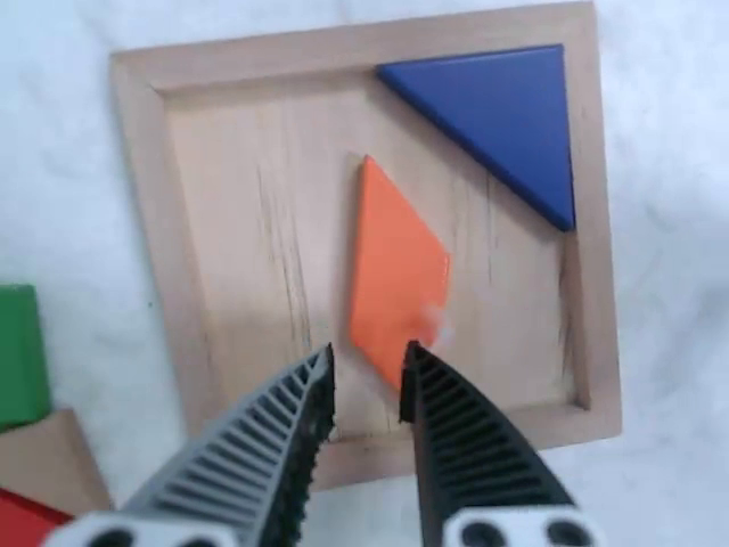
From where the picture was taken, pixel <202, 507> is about 3.1 inches away.
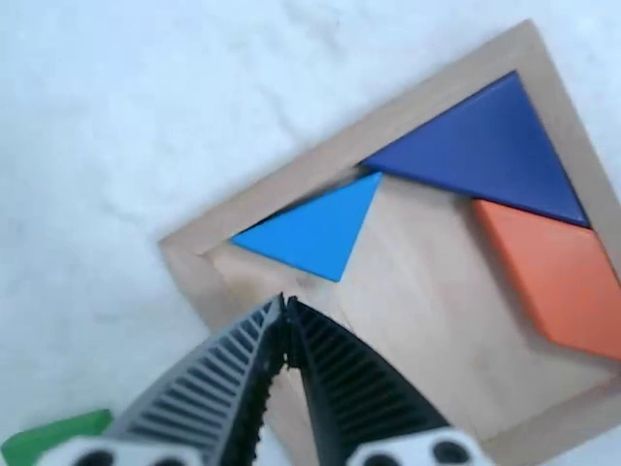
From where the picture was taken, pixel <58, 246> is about 5.5 inches away.
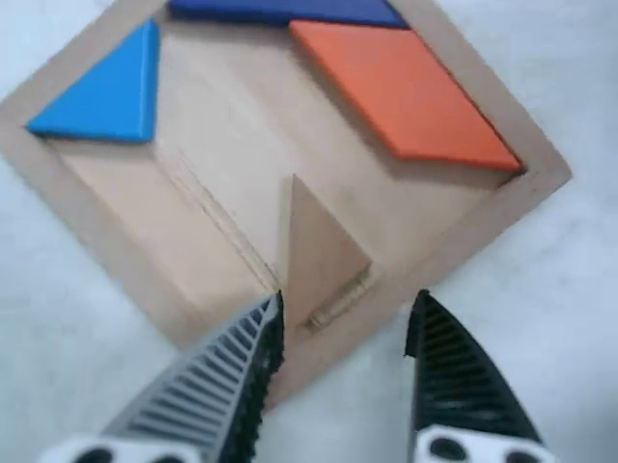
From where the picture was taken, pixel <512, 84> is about 5.1 inches away.
